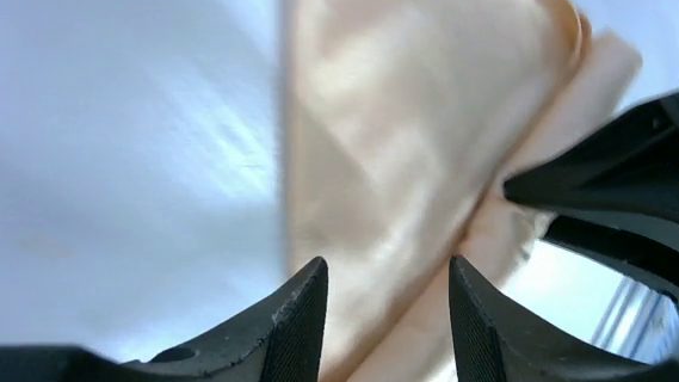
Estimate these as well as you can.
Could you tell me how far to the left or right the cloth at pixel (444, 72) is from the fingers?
Right: 0.03 meters.

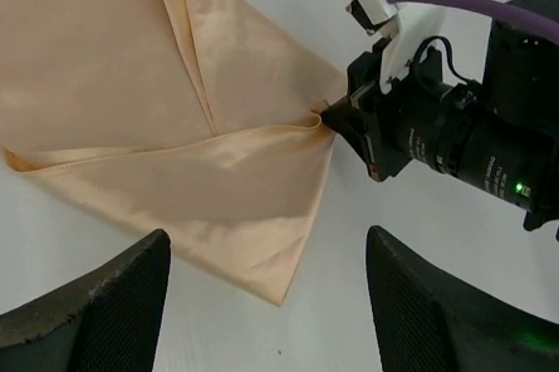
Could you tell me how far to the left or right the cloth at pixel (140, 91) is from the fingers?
Left: 0.10 meters.

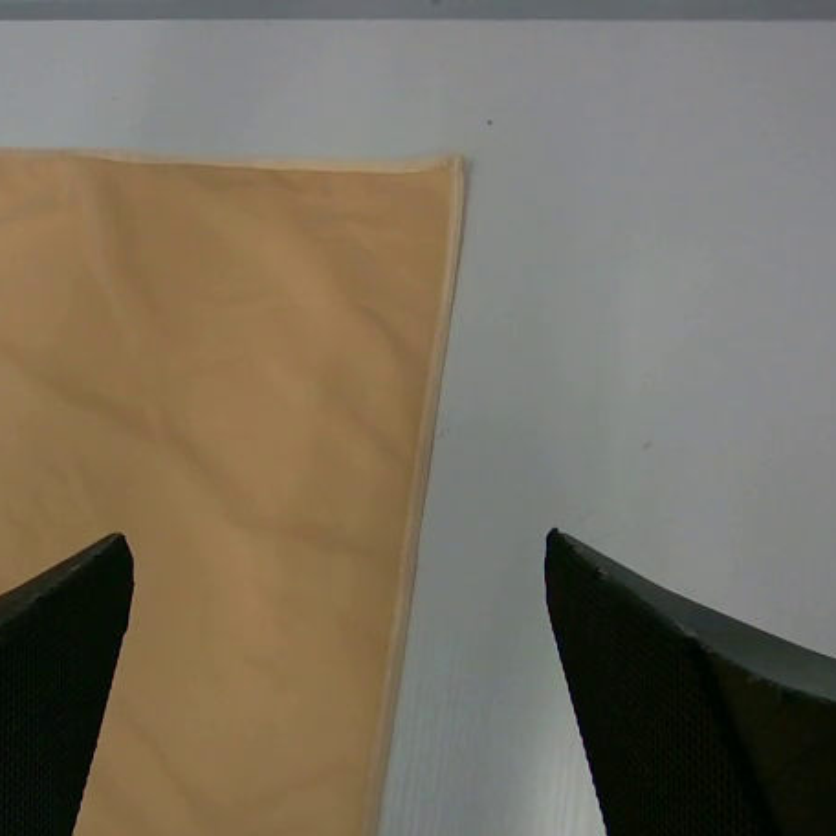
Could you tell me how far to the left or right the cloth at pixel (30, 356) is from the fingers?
Left: 0.20 meters.

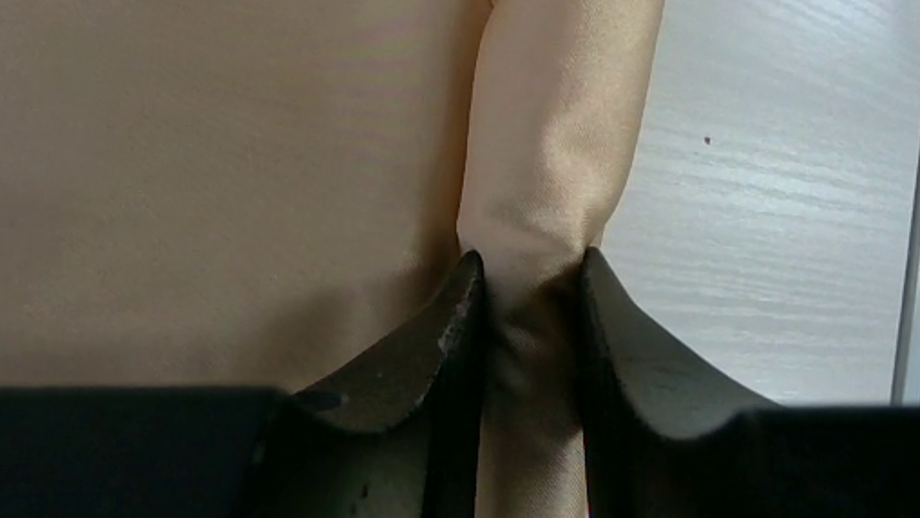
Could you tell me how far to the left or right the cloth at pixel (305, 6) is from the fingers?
Left: 0.04 meters.

